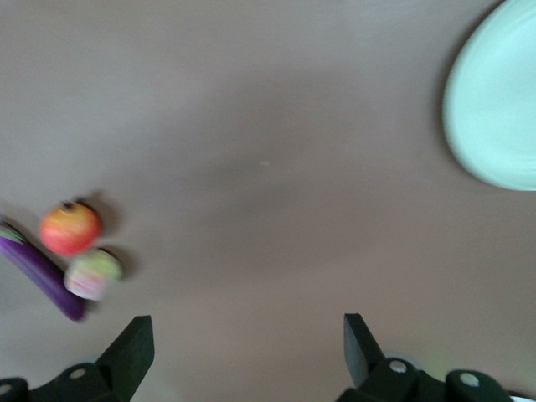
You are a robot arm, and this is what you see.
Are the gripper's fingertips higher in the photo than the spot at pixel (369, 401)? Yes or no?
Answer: Yes.
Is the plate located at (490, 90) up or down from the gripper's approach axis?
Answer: Up.
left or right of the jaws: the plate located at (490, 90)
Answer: Right.
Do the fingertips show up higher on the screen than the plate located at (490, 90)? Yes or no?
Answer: No.
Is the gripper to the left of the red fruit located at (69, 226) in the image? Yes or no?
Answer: No.
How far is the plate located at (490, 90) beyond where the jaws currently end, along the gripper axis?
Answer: ~21.2 centimetres.
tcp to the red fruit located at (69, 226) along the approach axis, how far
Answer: ~30.5 centimetres.
